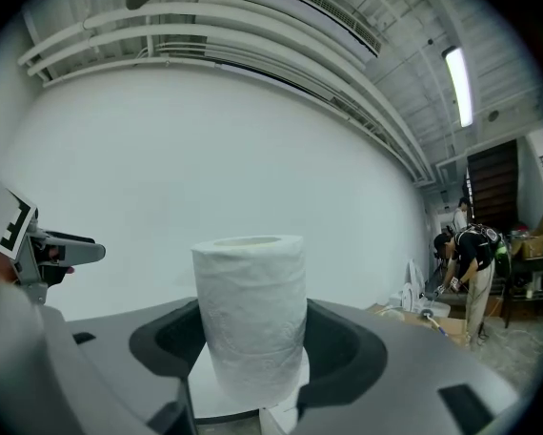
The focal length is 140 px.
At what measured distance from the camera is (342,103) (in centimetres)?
118.7

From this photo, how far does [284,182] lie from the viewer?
834 millimetres

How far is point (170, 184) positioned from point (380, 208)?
1.789 m

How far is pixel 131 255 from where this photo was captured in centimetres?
43.3

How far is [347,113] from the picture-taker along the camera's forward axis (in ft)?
4.261

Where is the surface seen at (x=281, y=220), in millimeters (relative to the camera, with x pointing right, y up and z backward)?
(54, -18, -773)

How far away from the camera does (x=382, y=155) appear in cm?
170.9

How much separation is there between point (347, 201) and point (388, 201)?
89.6cm

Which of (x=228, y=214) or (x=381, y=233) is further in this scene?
(x=381, y=233)

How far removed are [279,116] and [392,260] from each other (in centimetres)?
178.8

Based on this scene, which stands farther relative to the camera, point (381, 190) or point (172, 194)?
point (381, 190)

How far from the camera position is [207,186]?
63.6 centimetres

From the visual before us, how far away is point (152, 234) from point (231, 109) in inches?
33.88

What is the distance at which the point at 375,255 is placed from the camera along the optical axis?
3.786 ft

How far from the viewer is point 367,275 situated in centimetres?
104.8

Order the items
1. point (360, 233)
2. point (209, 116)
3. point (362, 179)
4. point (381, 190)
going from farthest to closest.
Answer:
point (381, 190)
point (362, 179)
point (360, 233)
point (209, 116)

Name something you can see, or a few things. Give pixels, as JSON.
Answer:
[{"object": "new roll", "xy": [249, 310]}]

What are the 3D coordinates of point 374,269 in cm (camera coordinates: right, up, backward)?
(94.8, -45.6, -111.7)
